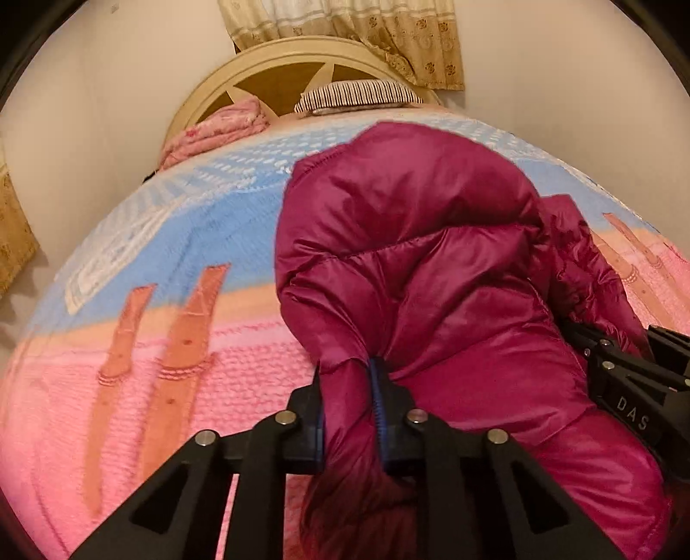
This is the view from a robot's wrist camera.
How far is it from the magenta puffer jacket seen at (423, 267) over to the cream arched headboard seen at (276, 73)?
1.685 metres.
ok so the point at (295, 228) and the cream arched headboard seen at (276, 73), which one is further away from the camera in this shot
The cream arched headboard seen at (276, 73).
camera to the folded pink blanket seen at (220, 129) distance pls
0.960 metres.
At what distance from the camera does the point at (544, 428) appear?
0.075 metres.
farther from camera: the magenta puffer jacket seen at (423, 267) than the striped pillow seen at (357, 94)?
Nope.
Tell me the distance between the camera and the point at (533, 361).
0.097 metres.
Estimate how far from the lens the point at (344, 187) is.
0.121 metres.
